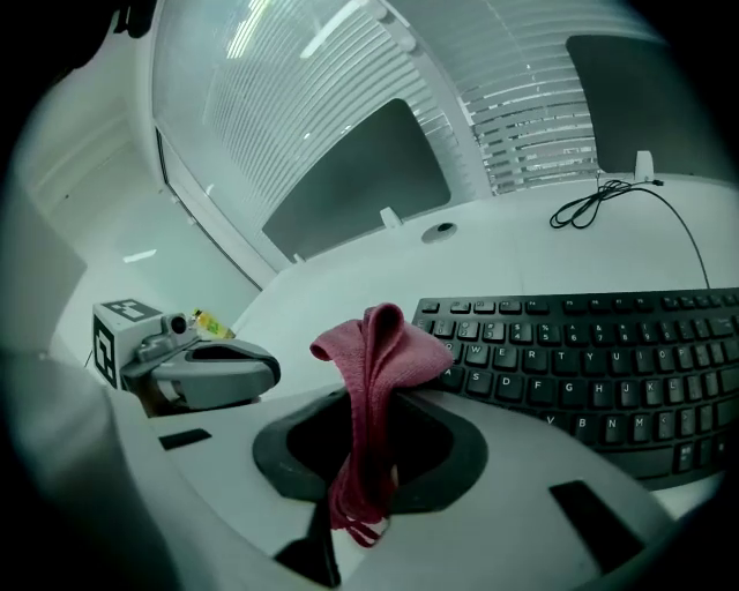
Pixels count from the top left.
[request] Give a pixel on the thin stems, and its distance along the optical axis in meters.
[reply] I can't tell, because I don't see any thin stems.
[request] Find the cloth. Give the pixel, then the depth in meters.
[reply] (x=375, y=359), 0.10 m
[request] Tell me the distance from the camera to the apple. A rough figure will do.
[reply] I don't see any apple in this image.
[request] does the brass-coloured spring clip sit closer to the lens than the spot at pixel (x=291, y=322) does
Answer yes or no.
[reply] I can't spot any brass-coloured spring clip.
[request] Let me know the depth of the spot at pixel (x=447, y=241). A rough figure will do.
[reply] Around 0.27 m.
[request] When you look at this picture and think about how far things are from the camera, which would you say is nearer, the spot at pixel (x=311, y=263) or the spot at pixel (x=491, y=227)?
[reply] The spot at pixel (x=491, y=227) is closer.
